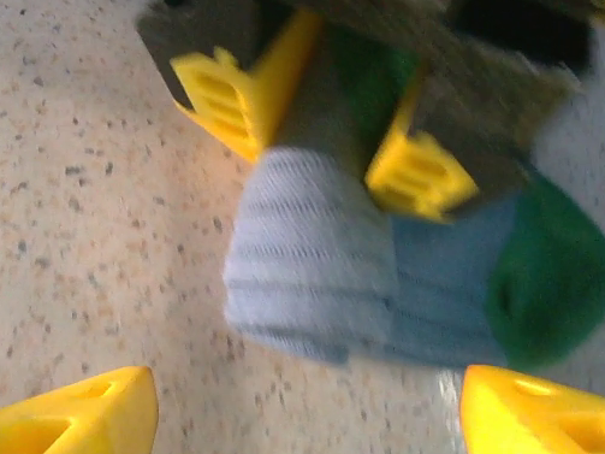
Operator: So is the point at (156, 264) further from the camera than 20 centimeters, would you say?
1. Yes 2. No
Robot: 2
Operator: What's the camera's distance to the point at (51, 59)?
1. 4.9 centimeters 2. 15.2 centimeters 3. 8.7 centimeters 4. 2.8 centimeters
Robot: 2
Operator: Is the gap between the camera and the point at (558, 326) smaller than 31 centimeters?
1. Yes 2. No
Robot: 1
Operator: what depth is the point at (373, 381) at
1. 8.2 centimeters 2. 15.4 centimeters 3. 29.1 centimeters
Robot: 2
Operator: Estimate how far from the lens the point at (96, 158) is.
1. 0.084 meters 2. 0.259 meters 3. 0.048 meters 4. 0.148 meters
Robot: 4
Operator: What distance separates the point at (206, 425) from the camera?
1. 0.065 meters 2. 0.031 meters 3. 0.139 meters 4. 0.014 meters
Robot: 3
